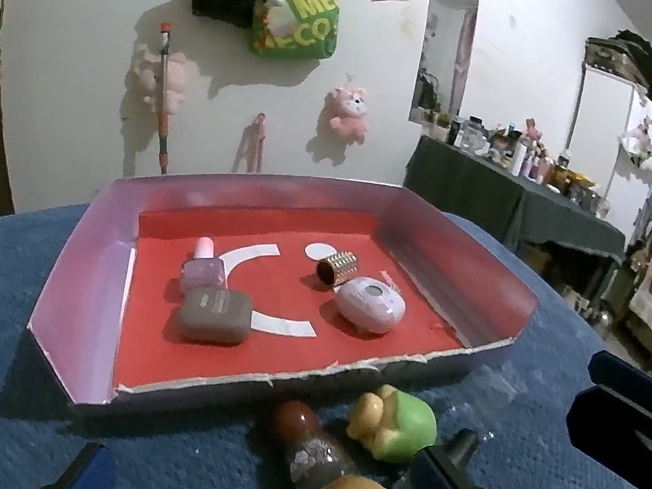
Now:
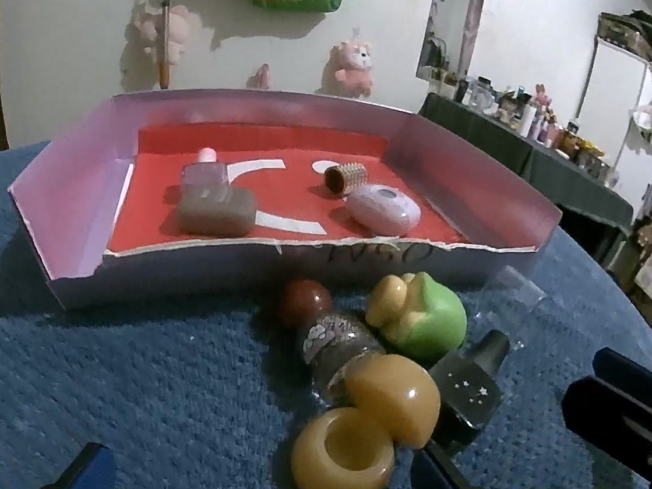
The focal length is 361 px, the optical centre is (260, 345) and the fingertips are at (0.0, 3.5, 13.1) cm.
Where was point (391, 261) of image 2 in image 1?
[371, 376]
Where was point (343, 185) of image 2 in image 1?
[333, 278]
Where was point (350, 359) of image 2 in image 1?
[328, 483]
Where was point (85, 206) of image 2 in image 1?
[93, 305]
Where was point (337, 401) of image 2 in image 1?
out of view
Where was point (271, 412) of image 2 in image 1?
out of view
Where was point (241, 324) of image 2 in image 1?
[239, 438]
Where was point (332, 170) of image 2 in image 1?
[323, 263]
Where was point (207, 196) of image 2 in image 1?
[205, 305]
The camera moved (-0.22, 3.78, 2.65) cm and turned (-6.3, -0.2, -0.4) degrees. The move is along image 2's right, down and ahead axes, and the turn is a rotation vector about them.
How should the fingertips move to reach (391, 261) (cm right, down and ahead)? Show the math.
In image 1: (371, 376)
Lens distortion: too large to triangulate
Depth ≈ 16.8 cm
Right of the camera ≈ 6.5 cm
Down from the camera ≈ -4.2 cm
From the fingertips = (right, down, depth) - fingertips = (6.5, -4.2, 16.8) - (0.0, 3.5, 13.1) = (6.5, -7.7, 3.7) cm
Between the fingers? no
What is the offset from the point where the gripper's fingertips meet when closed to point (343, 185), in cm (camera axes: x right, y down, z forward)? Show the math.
In image 1: (333, 278)
Lens distortion: too large to triangulate
Depth ≈ 26.0 cm
Right of the camera ≈ 6.5 cm
Down from the camera ≈ -12.7 cm
From the fingertips = (right, down, depth) - fingertips = (6.5, -12.7, 26.0) - (0.0, 3.5, 13.1) = (6.5, -16.2, 12.9) cm
Between the fingers? no
